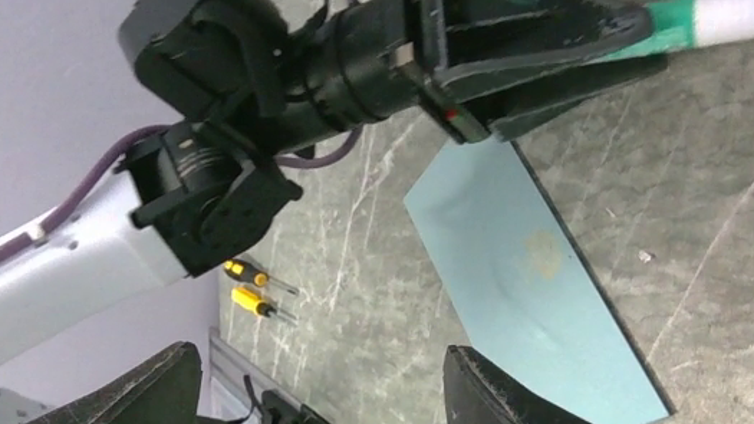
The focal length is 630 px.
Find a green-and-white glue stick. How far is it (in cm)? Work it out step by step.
Pixel: (710, 19)
Edges: (672, 1), (682, 49)
Span in the image = √((682 - 672)² + (49 - 1)²) = 49 px
Real span ≈ 1.8 cm
Depth = focal length × real span / span in the image = 630 × 1.8 / 49 = 23.1 cm
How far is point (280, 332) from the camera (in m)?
0.705
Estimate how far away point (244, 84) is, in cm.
31.0
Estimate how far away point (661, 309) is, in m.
0.313
